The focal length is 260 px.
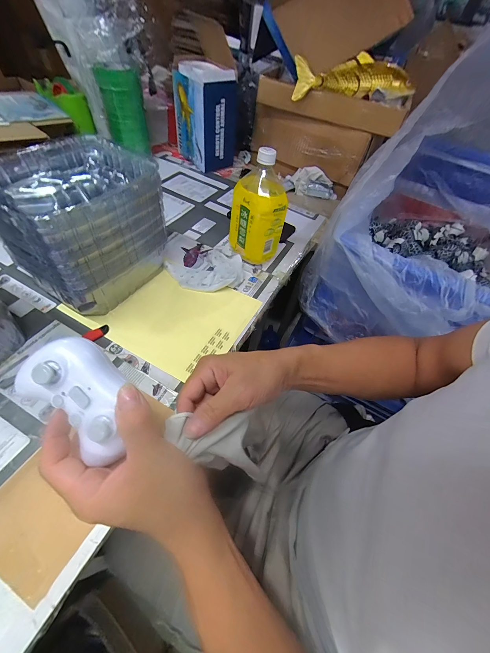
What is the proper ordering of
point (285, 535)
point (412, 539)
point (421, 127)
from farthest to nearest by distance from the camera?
point (421, 127), point (285, 535), point (412, 539)

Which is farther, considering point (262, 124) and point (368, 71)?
point (262, 124)

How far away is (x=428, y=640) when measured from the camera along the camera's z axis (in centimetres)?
14.5

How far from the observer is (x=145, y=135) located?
765 mm

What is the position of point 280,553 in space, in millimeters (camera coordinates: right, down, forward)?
(53, 331, 386)

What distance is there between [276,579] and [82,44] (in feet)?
3.625

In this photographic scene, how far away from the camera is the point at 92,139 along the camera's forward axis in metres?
0.423

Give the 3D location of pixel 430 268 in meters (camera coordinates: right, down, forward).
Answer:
(0.324, -0.101, 0.461)

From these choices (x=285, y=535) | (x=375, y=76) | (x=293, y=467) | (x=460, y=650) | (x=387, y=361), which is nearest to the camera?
(x=460, y=650)

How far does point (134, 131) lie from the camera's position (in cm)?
74.2

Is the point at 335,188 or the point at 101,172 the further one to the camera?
the point at 335,188

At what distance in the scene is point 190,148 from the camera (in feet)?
2.594

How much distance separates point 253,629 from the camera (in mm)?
209

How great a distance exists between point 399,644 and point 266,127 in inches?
38.35

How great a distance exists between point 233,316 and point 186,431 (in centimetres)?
25.3

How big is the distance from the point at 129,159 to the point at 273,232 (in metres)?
0.272

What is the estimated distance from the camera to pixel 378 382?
0.356m

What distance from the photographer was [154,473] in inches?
7.83

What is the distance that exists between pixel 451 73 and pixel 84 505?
99.7cm

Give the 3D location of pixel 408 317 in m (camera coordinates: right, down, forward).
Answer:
(0.287, -0.016, 0.465)

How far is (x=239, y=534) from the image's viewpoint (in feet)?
1.411

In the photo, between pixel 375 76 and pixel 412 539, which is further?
pixel 375 76

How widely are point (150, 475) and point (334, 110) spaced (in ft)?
2.730
